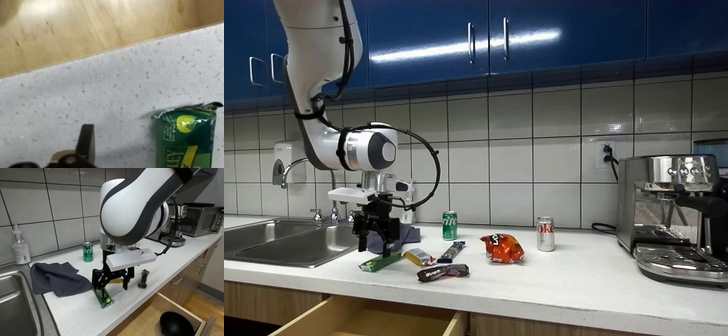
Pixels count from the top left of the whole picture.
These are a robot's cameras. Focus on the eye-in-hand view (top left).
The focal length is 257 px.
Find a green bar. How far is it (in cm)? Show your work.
Position in the image: (185, 148)
Endpoints: (155, 147), (213, 144)
Size in pixels = sqrt((213 - 155)^2 + (147 - 144)^2) = 58 px
Real size: about 4.3 cm
Distance from the camera = focal length * real size / size in pixels = 257 * 4.3 / 58 = 19.1 cm
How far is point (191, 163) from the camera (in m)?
0.195
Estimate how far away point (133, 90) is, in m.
0.202
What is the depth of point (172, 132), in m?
0.188
